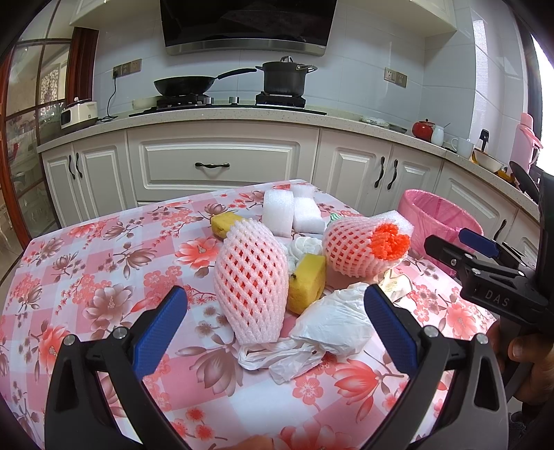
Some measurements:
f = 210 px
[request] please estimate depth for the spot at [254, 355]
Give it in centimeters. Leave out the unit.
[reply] 16.7
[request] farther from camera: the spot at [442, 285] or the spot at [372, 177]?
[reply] spot at [372, 177]
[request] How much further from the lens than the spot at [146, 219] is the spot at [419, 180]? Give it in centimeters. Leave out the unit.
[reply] 38.3
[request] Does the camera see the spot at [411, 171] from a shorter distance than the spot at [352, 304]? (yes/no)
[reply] no
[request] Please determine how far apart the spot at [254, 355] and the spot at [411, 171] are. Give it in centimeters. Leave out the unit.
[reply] 88.9
